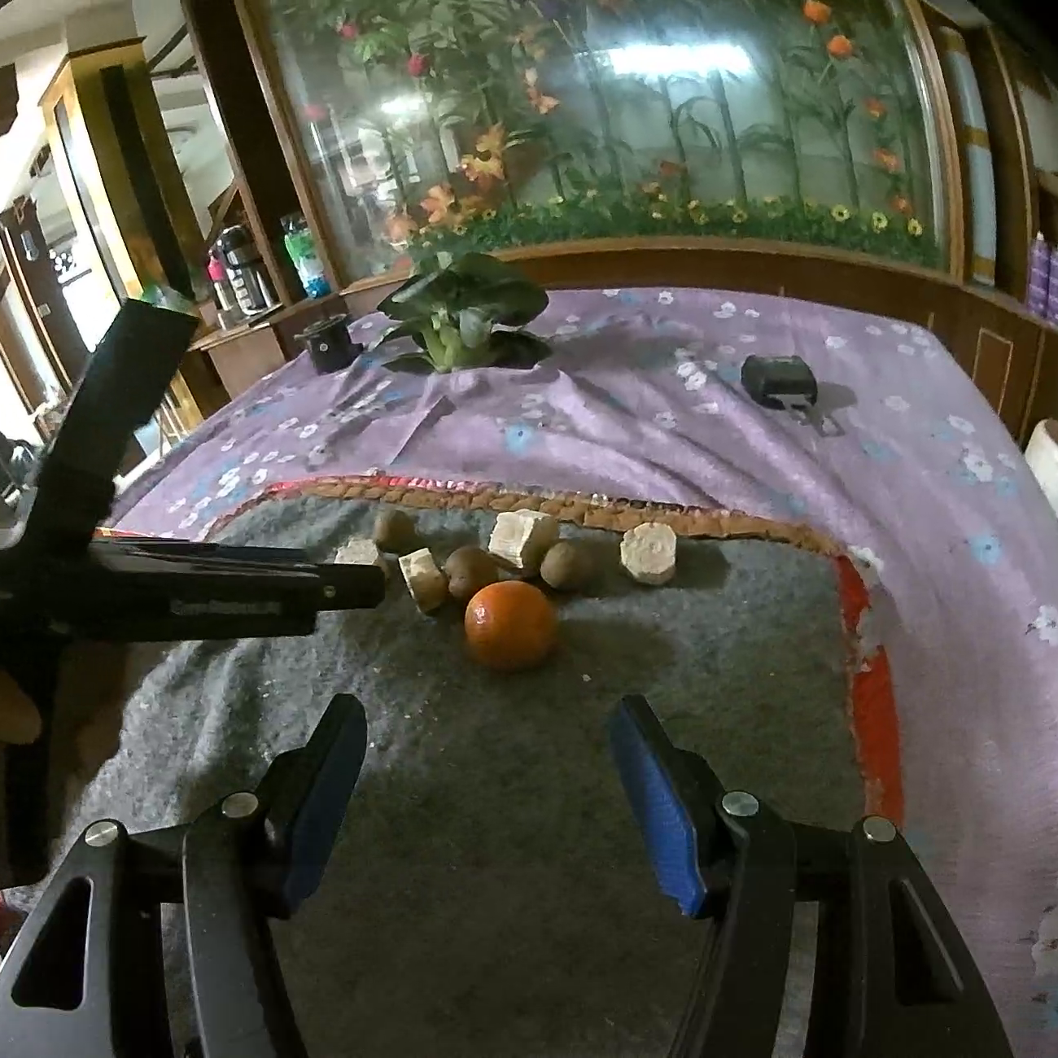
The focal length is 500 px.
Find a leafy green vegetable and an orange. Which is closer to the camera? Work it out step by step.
Leafy green vegetable: pixel (461, 314), depth ≈ 38.0 cm
Orange: pixel (509, 625), depth ≈ 17.6 cm
Depths: 17.6 < 38.0
Closer: orange
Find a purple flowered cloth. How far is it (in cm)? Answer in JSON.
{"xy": [640, 424], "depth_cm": 30.0}
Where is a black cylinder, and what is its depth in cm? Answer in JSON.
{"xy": [330, 343], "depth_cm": 55.2}
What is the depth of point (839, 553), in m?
0.178
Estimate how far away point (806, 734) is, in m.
0.139
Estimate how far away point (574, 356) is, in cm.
41.5
